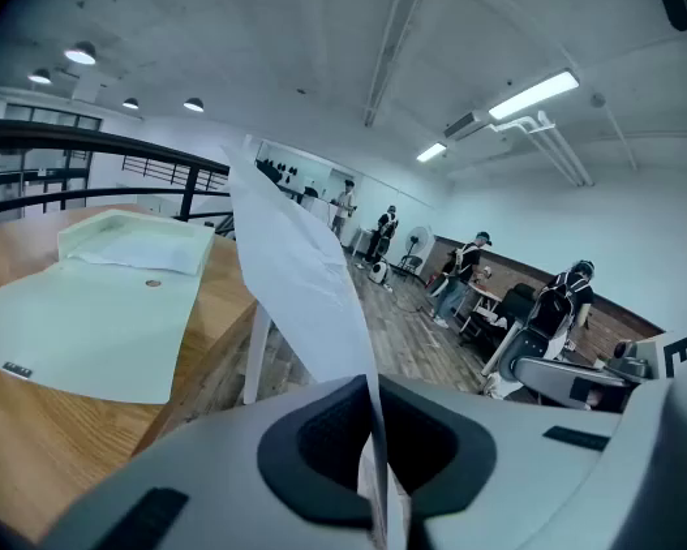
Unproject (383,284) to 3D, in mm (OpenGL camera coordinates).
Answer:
(774, -186, -3718)

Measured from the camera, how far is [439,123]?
10.382 feet

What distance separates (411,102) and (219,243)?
4.336 metres

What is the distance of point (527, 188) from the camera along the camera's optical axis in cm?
260.7

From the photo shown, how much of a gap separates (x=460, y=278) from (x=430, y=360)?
140.9 centimetres

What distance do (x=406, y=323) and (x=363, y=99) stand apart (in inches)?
184.93

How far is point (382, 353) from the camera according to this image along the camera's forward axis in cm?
167.9

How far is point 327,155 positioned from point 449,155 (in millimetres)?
3071

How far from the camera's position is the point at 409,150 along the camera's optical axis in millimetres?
4842

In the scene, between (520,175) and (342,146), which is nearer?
(520,175)

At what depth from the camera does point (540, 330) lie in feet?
3.687

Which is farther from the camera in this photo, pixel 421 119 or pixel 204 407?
pixel 421 119

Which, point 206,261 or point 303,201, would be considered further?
point 303,201

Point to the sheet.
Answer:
[297, 292]

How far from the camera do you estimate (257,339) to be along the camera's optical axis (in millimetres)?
707

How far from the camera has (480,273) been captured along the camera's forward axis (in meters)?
2.842

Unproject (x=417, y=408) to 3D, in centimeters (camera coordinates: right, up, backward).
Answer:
(2.9, -5.5, -6.7)

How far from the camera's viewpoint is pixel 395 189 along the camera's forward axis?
203.85 inches
